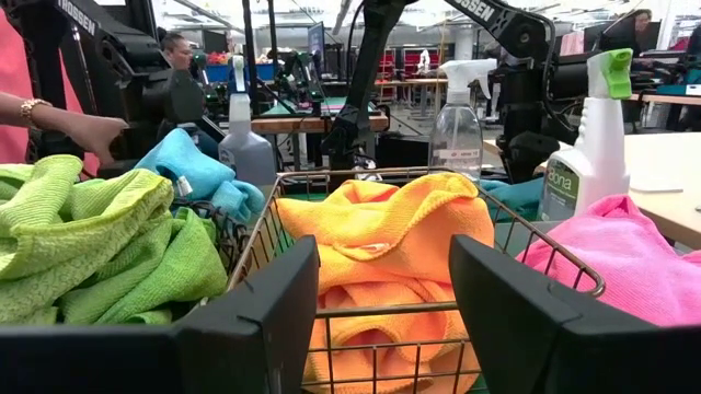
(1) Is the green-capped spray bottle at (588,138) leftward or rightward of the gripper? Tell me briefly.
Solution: Confirmed: right.
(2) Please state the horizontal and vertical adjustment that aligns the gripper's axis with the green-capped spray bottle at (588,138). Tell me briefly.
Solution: It's 28.3 centimetres to the right and 3.0 centimetres down.
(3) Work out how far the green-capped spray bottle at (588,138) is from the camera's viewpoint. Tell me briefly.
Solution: Around 43.2 centimetres.
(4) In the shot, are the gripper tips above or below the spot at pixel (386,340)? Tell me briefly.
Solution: In the shot, the gripper tips are above the spot at pixel (386,340).
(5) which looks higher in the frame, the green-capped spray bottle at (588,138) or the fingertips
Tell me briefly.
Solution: The green-capped spray bottle at (588,138) is higher in the frame.
